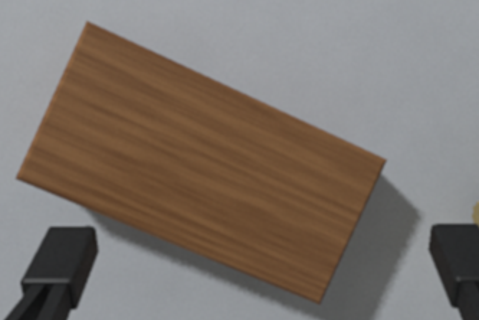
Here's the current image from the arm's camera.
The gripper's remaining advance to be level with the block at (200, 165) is 0.041 m.
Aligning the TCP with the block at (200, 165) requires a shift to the left.
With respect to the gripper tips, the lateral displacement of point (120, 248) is 0.045 m left.
